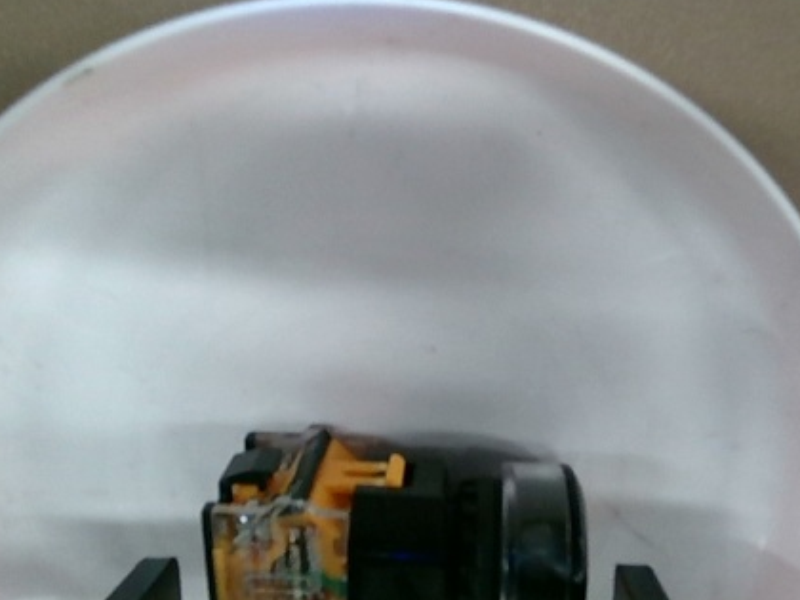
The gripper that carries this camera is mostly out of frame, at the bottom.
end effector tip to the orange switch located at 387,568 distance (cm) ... 3.9
